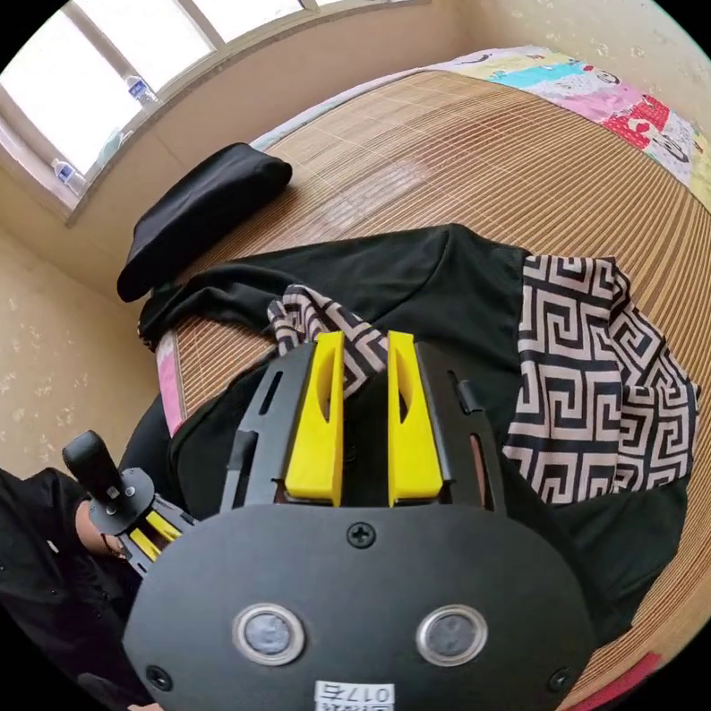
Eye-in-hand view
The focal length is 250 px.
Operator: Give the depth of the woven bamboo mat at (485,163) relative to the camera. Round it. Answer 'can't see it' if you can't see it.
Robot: 0.22 m
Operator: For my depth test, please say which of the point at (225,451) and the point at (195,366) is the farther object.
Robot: The point at (195,366)
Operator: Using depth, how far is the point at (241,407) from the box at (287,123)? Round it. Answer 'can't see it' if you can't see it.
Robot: can't see it
